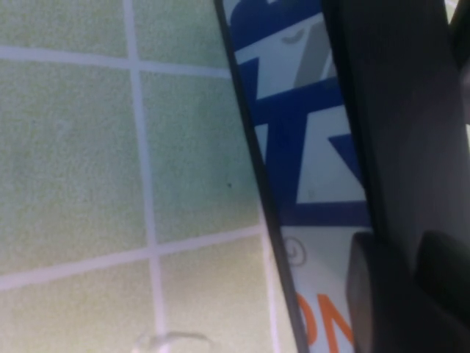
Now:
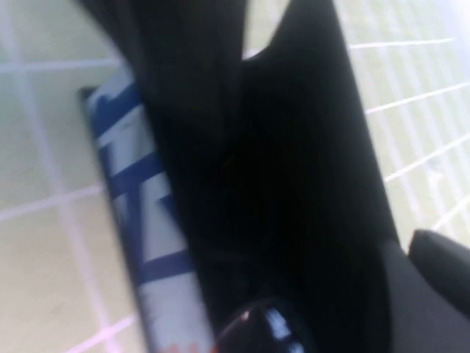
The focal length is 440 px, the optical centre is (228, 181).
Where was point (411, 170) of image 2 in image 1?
out of view
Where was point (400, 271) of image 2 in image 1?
on the gripper
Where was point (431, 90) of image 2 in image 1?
out of view
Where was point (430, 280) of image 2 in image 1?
on the gripper
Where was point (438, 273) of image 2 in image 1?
on the gripper
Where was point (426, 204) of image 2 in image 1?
out of view
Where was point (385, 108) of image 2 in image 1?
out of view
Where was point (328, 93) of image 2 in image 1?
out of view
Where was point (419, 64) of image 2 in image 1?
out of view
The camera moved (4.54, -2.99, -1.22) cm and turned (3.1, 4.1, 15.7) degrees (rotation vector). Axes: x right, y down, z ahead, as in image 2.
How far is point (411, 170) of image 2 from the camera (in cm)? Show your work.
In image 1: out of view, so can't triangulate
Estimated depth ≈ 32.8 cm
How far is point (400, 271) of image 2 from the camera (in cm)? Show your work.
In image 1: it moves with the camera, so can't triangulate
Estimated depth ≈ 9.3 cm
